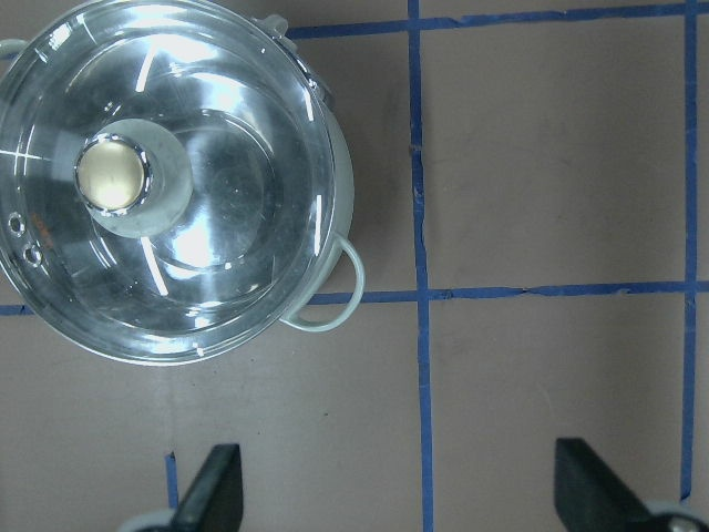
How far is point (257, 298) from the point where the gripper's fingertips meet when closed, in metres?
0.22

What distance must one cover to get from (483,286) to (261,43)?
0.898ft

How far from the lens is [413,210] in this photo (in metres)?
0.46

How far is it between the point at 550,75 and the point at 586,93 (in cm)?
3.5

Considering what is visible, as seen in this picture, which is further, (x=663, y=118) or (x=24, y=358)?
(x=24, y=358)

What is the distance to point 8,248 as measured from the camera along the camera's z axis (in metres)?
0.35

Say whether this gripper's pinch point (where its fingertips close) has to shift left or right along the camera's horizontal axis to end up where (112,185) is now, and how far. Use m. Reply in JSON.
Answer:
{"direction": "left", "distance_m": 0.145}

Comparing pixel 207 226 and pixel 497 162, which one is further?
pixel 497 162

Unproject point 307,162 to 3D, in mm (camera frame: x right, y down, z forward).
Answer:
(-34, -72, 355)

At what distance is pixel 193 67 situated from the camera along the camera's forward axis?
0.37 m

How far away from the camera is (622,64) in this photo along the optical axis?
443 mm

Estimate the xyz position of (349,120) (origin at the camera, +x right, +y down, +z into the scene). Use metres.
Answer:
(-0.007, -0.130, 0.460)

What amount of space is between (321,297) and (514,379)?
0.630 feet

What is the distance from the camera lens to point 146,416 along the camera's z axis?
49.6cm

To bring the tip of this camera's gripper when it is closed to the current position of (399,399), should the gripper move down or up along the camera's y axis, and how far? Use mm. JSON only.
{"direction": "down", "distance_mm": 67}

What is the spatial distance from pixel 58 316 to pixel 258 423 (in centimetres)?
21.0

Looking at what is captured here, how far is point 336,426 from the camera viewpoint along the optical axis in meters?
0.49

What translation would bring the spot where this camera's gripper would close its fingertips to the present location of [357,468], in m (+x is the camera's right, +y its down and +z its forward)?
(-0.011, 0.134, 0.328)

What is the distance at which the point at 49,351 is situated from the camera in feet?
1.63

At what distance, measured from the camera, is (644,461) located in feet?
1.55

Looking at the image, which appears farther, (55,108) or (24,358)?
(24,358)

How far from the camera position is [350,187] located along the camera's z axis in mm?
416

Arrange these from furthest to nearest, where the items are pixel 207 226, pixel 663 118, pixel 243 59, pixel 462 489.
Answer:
1. pixel 462 489
2. pixel 663 118
3. pixel 207 226
4. pixel 243 59

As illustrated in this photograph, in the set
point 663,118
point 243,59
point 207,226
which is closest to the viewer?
point 243,59

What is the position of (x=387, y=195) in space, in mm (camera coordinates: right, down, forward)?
(27, -64, 464)

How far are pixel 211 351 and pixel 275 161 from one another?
14.8 cm

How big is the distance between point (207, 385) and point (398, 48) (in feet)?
1.16
